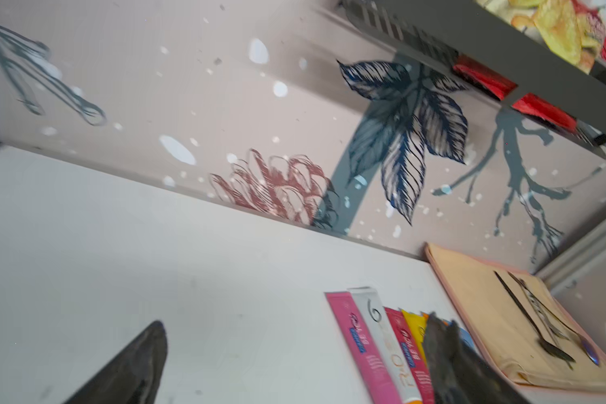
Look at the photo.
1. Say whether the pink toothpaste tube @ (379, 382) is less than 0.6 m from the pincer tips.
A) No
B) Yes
B)
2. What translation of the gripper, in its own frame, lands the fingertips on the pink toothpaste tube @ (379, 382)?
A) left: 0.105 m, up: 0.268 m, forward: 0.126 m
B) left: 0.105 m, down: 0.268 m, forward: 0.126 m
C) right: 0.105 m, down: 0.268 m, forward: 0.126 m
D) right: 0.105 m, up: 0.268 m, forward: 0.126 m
C)
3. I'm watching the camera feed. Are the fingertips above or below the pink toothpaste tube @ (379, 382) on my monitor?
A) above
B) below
A)
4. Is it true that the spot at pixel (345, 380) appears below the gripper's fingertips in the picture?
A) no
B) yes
B)
